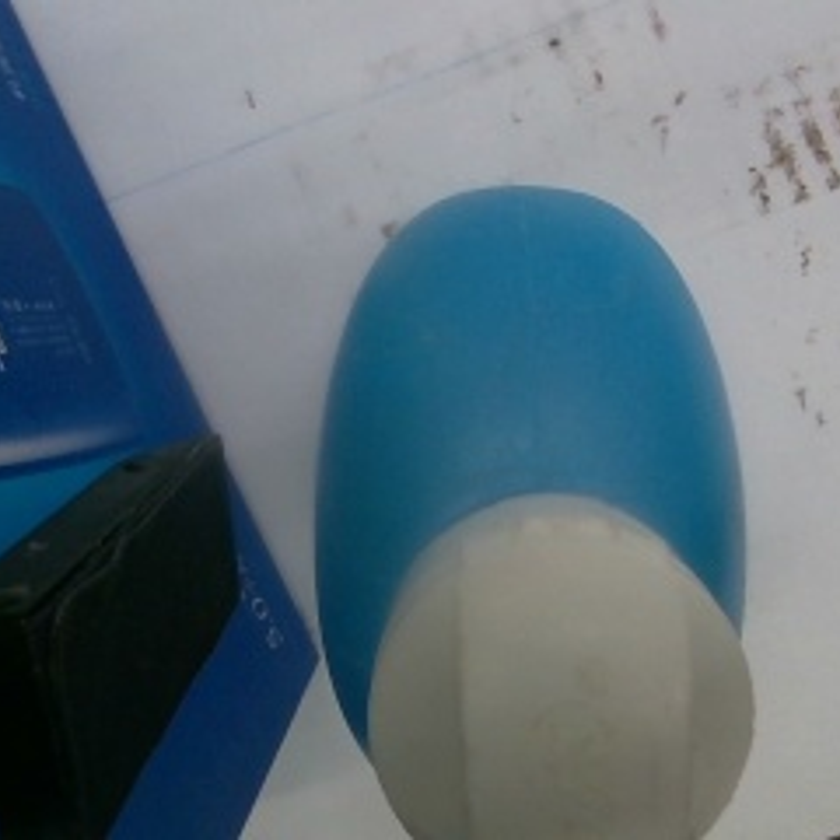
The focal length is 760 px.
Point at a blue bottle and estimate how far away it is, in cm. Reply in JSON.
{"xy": [530, 579], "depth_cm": 6.1}
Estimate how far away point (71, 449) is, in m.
0.163
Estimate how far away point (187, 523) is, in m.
0.085
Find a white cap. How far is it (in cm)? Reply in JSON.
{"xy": [561, 684], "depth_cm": 5.7}
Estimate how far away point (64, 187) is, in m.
0.208
